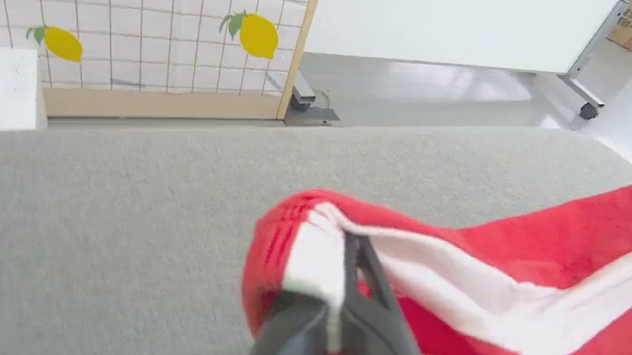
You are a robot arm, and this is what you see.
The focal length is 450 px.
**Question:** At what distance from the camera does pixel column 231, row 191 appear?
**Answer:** The camera is 13.3 in from pixel column 231, row 191.

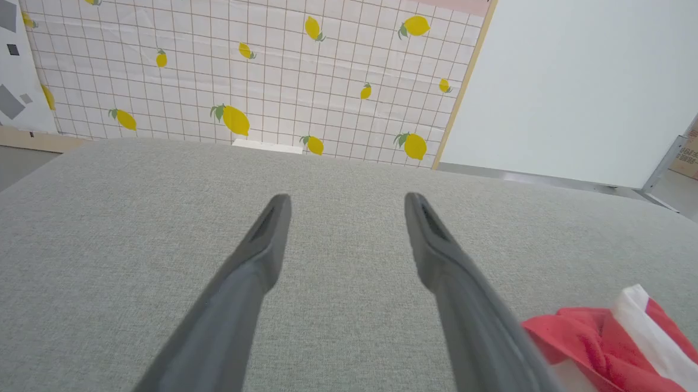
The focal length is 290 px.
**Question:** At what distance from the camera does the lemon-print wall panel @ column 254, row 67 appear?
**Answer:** The camera is 31.7 in from the lemon-print wall panel @ column 254, row 67.

